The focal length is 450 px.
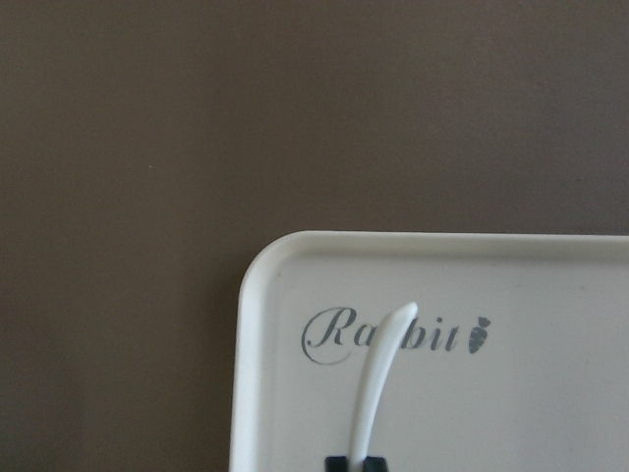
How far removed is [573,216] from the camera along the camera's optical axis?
211 mm

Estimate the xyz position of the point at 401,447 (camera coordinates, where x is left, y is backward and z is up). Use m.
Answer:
(-0.039, -0.207, -0.097)

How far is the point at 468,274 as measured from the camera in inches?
8.41

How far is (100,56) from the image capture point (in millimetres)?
270

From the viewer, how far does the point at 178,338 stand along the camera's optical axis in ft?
0.774

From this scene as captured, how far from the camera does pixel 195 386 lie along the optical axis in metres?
0.230

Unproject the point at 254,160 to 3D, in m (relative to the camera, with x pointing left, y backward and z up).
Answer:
(0.033, -0.243, 0.040)

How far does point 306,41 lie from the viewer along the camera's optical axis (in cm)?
24.8

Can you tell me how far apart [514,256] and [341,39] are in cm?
14.3

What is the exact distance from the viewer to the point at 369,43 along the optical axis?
0.242 m

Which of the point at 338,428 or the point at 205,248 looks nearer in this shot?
the point at 338,428

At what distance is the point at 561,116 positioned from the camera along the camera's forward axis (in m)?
0.219

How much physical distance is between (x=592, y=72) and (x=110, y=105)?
0.257m

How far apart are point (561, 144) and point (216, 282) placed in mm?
183

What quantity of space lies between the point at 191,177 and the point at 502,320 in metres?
0.174

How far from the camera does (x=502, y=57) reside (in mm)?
228

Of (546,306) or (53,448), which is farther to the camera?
(53,448)

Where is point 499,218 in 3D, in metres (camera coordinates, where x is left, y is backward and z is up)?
(-0.088, -0.217, 0.008)

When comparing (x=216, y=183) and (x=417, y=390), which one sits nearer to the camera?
(x=417, y=390)

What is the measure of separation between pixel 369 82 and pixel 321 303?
11.7cm

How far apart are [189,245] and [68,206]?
0.079 m
